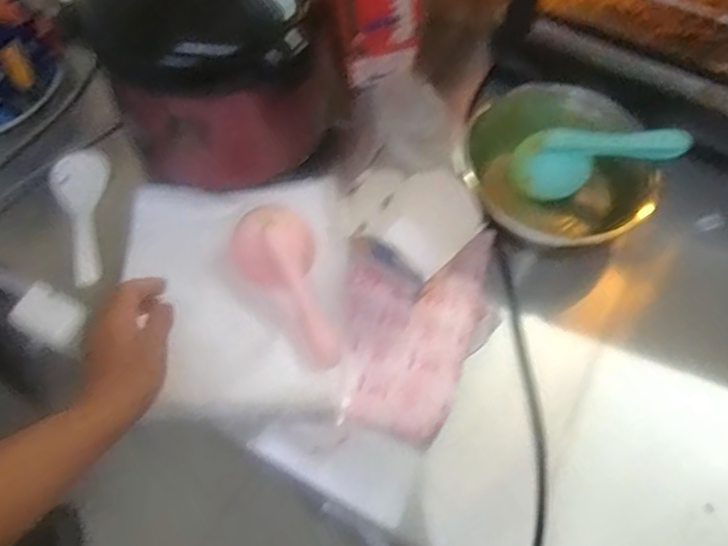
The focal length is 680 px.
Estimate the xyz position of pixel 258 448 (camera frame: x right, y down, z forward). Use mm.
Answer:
(-111, 183, 712)

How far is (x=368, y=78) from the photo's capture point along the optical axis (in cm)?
94.3

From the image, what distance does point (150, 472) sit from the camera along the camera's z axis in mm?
1489

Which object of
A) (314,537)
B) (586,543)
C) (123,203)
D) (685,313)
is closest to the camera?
(586,543)

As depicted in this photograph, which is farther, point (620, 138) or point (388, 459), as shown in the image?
point (620, 138)

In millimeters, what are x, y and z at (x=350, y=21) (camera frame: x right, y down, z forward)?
(-16, -311, 844)

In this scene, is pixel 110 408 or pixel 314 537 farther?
pixel 314 537

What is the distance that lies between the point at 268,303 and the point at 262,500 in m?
0.872

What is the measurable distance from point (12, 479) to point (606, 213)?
0.706 metres

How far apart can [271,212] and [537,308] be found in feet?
1.283

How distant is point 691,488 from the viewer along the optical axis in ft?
2.411

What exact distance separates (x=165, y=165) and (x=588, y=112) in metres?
0.515

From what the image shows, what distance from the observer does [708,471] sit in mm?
739

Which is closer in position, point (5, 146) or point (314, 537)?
point (5, 146)

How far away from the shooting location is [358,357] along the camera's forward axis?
29.79 inches

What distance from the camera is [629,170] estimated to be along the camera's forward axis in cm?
84.0

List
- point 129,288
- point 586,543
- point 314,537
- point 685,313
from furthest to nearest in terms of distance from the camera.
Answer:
point 314,537 → point 685,313 → point 586,543 → point 129,288

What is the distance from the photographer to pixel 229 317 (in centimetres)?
74.4

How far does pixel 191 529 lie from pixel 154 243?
2.948ft

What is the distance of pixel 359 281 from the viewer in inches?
31.56

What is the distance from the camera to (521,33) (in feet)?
2.806

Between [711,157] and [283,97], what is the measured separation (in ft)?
1.879

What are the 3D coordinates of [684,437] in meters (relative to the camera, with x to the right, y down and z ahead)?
(0.362, 0.186, 0.770)
